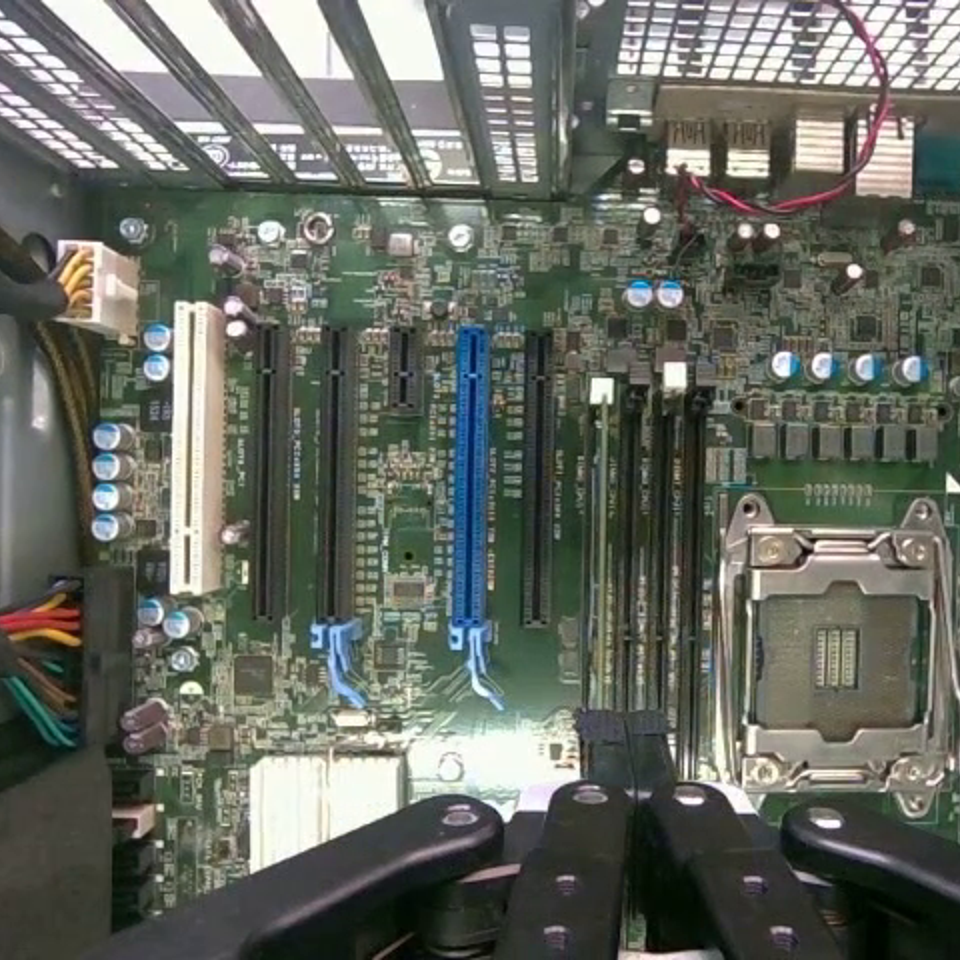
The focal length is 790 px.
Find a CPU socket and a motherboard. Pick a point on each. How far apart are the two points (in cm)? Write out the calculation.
CPU socket: pixel (835, 631), depth ~ 24.9 cm
Motherboard: pixel (461, 475), depth ~ 24.0 cm
Offset across the image ~ 12.7 cm
Depth offset = 24.9 - 24.0 = 0.9 cm
Straight-line distance = sqrt(offset across the image**2 + depth offset**2) = sqrt(12.7**2 + 0.9**2) = 12.7 cm
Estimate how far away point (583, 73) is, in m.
0.207
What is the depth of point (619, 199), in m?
0.248
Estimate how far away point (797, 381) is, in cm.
25.1
